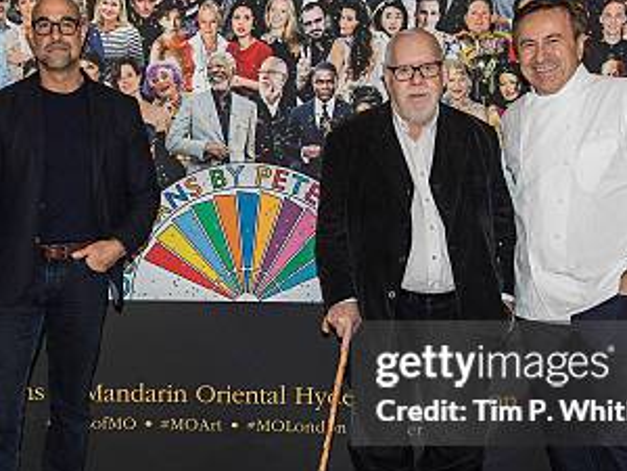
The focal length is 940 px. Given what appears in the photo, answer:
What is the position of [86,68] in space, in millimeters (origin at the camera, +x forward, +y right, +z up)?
(3523, -862, 636)

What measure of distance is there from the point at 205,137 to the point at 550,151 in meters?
1.26

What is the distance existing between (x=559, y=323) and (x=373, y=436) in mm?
797

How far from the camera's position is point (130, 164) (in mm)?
3156

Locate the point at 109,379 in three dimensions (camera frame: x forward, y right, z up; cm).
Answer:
(360, -79, -56)

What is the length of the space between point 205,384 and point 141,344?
0.29 m

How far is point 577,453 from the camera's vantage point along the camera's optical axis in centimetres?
339

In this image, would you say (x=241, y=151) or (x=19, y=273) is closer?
(x=19, y=273)

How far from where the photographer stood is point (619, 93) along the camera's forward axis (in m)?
3.02

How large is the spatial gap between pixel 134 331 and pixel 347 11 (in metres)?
1.46

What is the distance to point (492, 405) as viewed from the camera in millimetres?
3553

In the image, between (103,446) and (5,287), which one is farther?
(103,446)

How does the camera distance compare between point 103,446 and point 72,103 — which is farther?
point 103,446

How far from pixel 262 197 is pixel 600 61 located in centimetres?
135

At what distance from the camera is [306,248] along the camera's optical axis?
11.8ft

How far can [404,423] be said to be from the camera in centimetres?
343

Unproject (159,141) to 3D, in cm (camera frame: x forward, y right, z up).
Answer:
(355, -59, 36)

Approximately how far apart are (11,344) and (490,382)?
170 cm

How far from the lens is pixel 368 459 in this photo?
3.44 metres

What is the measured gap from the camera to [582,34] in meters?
3.15

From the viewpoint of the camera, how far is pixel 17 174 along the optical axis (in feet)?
9.77
